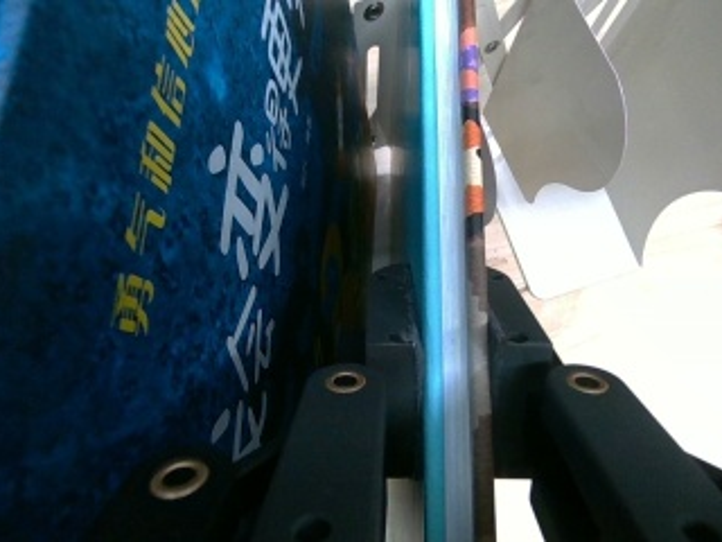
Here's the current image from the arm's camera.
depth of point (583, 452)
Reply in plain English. That's 5.6cm.
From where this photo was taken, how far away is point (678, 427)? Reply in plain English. Looks like 31.3cm.
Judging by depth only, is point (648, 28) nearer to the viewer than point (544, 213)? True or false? True.
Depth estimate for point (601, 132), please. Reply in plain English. About 23.1cm from the camera.
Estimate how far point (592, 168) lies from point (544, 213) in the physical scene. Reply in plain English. I'd say 9.9cm.
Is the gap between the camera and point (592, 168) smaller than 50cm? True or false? True.
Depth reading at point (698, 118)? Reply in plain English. Depth: 25.2cm.
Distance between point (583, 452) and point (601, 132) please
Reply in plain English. Close to 21.7cm.
